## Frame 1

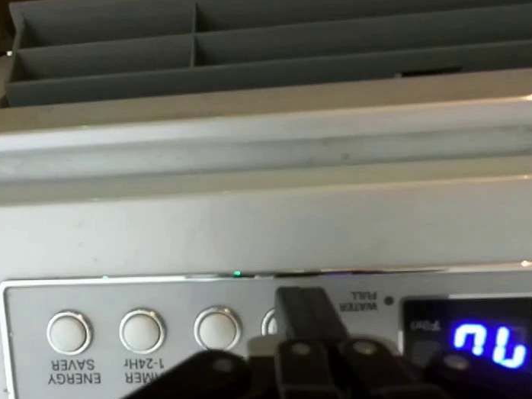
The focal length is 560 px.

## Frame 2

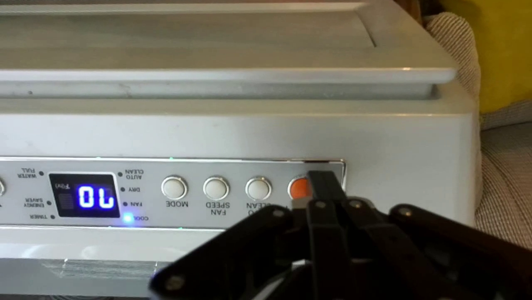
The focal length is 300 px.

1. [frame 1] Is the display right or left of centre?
Right.
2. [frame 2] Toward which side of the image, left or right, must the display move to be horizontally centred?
Right.
